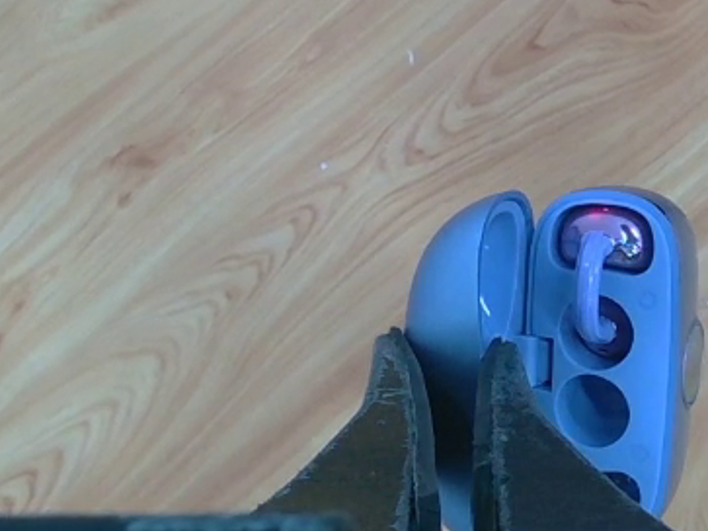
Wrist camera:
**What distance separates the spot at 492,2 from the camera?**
381 mm.

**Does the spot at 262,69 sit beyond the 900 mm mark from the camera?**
No.

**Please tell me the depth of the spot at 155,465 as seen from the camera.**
408 mm.

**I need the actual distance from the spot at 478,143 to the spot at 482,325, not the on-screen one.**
255 mm.

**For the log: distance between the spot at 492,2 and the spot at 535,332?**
274 mm.

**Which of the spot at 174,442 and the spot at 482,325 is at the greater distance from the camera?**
The spot at 174,442.

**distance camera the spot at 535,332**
143 mm.

